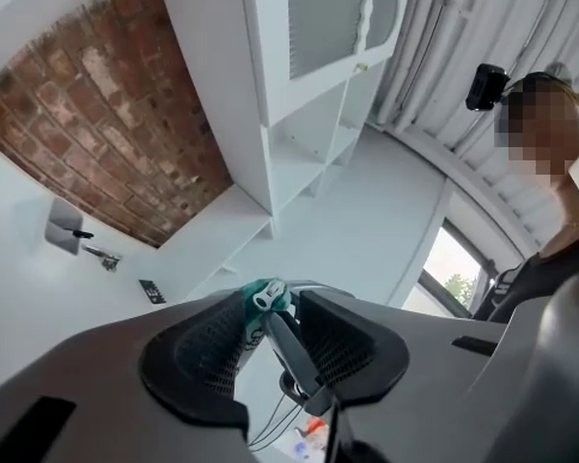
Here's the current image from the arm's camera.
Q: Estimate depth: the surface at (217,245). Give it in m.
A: It's roughly 0.622m from the lens.
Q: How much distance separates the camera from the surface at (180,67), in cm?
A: I'd estimate 29.3cm.
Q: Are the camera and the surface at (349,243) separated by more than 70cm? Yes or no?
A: Yes.
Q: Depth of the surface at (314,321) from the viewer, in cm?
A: It's 9.2cm away.
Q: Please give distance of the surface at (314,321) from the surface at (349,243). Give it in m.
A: Best guess: 1.043m.
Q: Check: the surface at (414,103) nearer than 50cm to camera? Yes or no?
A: No.
